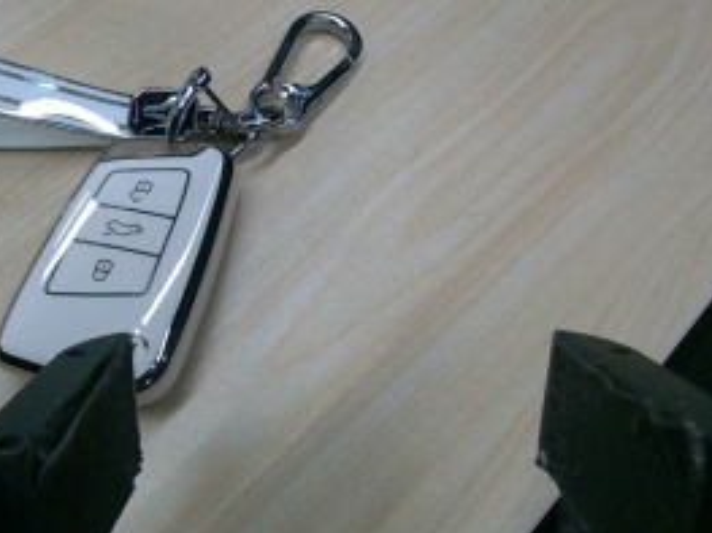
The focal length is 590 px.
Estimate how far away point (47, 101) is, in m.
0.146
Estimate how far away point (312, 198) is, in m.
0.152
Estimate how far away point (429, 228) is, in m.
0.150
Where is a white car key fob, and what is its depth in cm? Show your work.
Pixel: (125, 263)
Edge pixels: (52, 231), (206, 291)
Size in pixels = sqrt((206 - 52)^2 + (291 - 231)^2) = 165 px
Physical size ≈ 3.8 cm
Depth = focal length * physical size / size in pixels = 590 * 3.8 / 165 = 13.6 cm
